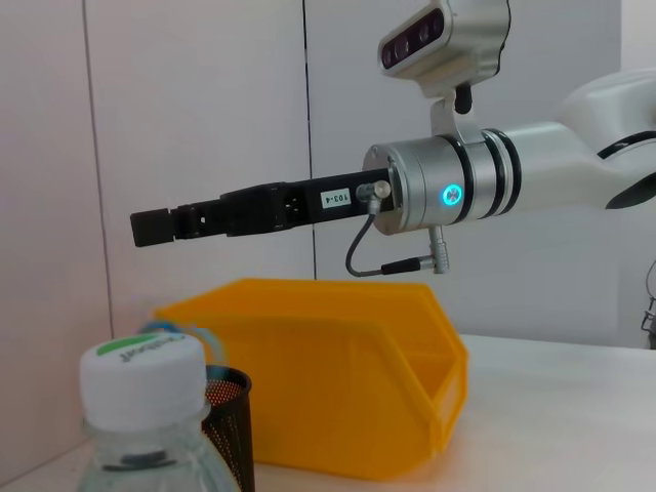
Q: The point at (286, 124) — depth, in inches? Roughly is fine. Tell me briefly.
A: The camera is separated from the point at (286, 124) by 33 in.
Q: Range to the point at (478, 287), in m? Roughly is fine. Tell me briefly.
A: The point at (478, 287) appears at a camera distance of 0.82 m.
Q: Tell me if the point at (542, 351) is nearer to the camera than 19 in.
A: no
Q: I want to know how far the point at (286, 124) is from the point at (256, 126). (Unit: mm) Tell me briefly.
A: The estimated distance from the point at (256, 126) to the point at (286, 124) is 76 mm.
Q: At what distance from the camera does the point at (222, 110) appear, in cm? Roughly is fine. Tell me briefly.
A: The distance from the camera to the point at (222, 110) is 71 cm.
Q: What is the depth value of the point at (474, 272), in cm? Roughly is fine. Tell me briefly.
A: The range from the camera to the point at (474, 272) is 82 cm.
